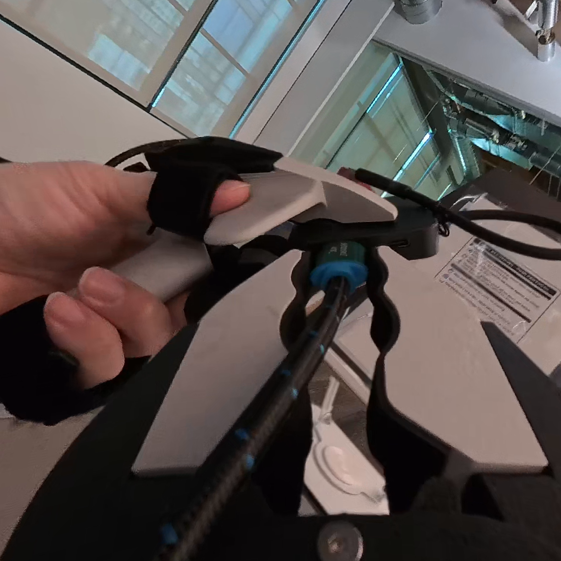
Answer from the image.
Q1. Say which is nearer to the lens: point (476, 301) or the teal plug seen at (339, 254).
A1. the teal plug seen at (339, 254)

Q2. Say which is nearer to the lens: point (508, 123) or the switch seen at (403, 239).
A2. the switch seen at (403, 239)

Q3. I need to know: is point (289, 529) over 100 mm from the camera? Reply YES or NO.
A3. NO

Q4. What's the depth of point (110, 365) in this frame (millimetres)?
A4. 154 mm

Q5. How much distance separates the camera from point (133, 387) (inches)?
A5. 3.3 in

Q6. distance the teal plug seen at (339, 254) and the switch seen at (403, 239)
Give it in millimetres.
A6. 33 mm

